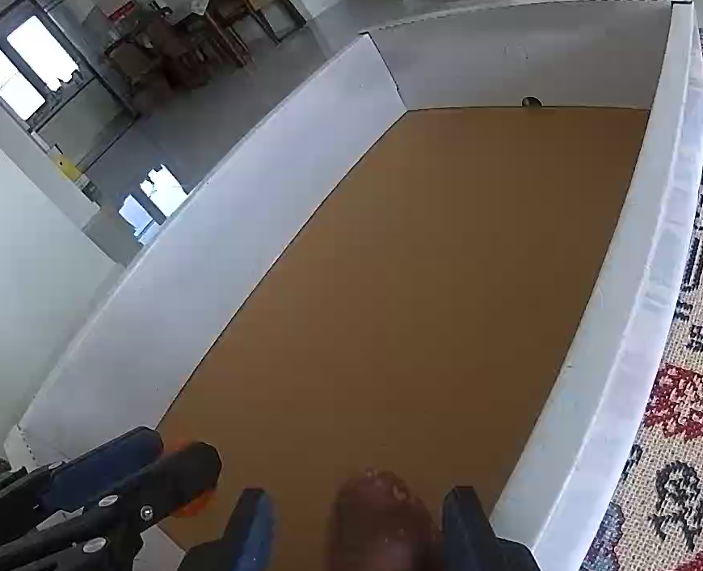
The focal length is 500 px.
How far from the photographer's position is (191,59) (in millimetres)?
3977

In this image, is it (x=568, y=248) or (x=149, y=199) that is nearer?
(x=568, y=248)

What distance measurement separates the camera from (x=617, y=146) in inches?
12.48

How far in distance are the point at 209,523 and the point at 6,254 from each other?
5.762 ft

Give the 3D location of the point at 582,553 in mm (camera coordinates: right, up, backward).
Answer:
(92, -102, -160)

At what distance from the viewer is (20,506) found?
14.5 centimetres

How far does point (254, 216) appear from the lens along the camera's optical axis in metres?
0.383

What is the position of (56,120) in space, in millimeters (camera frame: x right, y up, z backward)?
(-2999, 1839, -4312)

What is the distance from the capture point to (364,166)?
448 mm

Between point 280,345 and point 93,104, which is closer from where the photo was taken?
point 280,345

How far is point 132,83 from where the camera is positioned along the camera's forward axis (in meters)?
4.381

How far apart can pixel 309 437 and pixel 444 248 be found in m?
0.149

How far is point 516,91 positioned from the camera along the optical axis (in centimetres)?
39.2

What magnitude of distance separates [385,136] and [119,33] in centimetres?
523.0

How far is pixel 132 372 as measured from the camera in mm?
323

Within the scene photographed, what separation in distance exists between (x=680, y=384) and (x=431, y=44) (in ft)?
1.129

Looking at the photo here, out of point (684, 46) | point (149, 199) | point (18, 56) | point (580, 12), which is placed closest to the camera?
point (684, 46)
